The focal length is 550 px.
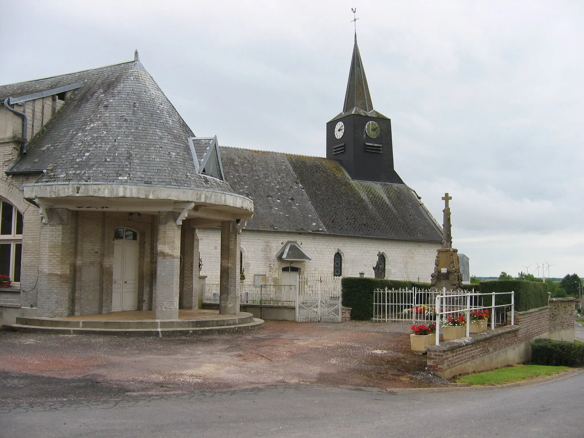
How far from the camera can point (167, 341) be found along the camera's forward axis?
1338 centimetres

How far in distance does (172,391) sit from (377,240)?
25.7 metres

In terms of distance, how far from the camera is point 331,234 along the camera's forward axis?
1211 inches

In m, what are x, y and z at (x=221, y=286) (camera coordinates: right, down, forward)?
(-2.31, 2.22, 18.20)

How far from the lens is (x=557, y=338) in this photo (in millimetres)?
21875

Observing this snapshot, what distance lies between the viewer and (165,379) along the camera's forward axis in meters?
9.11

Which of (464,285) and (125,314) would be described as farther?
(464,285)

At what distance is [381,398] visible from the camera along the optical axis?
8812mm

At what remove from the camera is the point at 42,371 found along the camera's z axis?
31.1 ft

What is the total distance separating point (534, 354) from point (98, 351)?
12.8 metres

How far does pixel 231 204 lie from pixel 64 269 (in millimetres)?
4896

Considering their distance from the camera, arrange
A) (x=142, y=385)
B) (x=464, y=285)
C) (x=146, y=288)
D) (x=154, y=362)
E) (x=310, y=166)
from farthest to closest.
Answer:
(x=310, y=166), (x=464, y=285), (x=146, y=288), (x=154, y=362), (x=142, y=385)

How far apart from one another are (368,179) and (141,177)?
2437 cm

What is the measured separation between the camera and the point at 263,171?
1271 inches

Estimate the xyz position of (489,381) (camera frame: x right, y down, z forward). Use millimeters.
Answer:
(3992, 3290, 11203)

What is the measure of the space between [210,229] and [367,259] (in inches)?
391

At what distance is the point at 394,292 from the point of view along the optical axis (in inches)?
878

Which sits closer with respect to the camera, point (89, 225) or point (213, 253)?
point (89, 225)

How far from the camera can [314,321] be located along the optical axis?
20.6m

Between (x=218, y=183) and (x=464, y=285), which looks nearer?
(x=218, y=183)

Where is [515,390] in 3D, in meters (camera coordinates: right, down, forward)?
(4.33, 3.33, 10.77)

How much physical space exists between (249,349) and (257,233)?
16466 mm

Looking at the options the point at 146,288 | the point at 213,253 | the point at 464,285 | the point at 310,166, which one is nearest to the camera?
the point at 146,288
